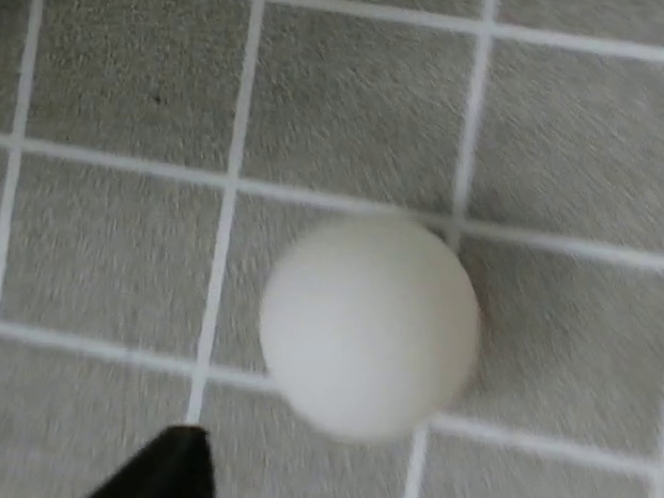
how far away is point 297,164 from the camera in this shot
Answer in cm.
21.2cm
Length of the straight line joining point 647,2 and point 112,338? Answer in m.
0.136m
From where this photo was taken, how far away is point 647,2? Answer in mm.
196mm
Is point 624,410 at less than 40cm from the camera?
Yes
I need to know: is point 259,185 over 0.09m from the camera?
Yes
